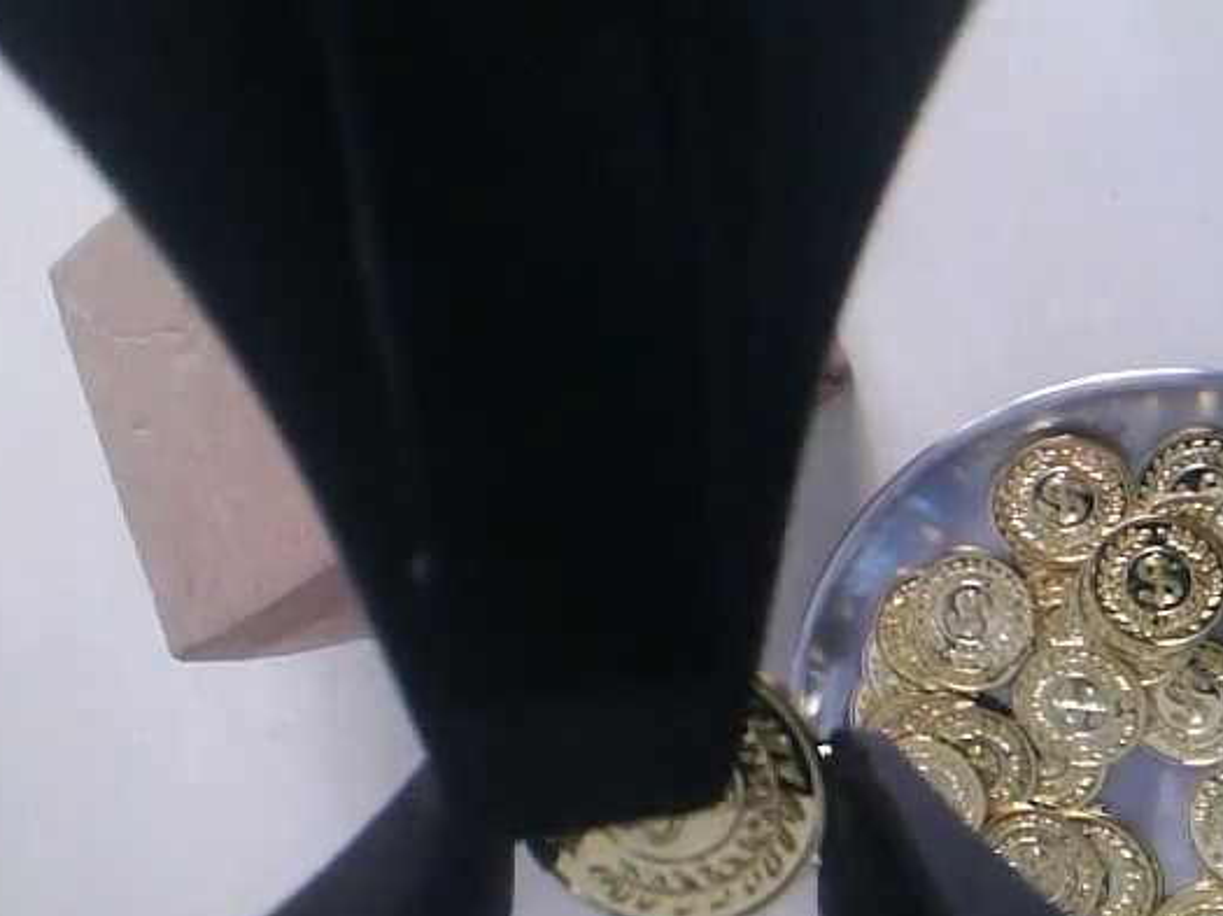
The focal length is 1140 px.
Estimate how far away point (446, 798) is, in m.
0.097
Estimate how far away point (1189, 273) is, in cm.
30.4
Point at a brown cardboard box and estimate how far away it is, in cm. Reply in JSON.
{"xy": [182, 467], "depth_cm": 33.1}
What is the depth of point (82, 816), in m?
0.516
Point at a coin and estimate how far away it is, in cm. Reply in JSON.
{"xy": [711, 856], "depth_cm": 12.0}
